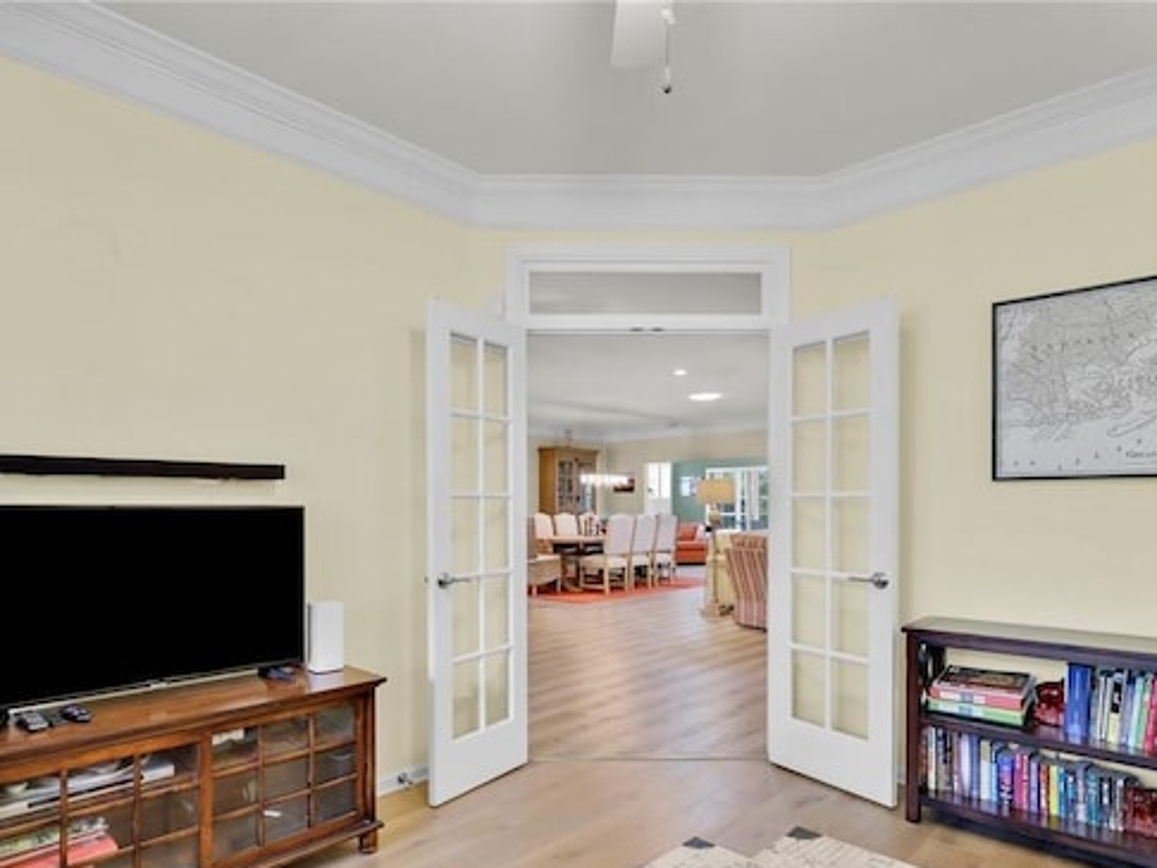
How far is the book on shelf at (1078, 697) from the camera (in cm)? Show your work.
Opposite edges: (1079, 664), (1075, 741)
True size ≈ 26.4 cm
Size in pixels = √((1079 - 1075)² + (741 - 664)²) = 77 px
Focal length ≈ 770 px
Depth = focal length · true size / size in pixels = 770 · 26.4 / 77 = 264.0 cm
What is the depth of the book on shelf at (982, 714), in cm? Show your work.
Opposite edges: (925, 706), (1027, 717)
True size ≈ 36.9 cm
Size in pixels = √((1027 - 925)² + (717 - 706)²) = 103 px
Depth = focal length · true size / size in pixels = 770 · 36.9 / 103 = 275.9 cm
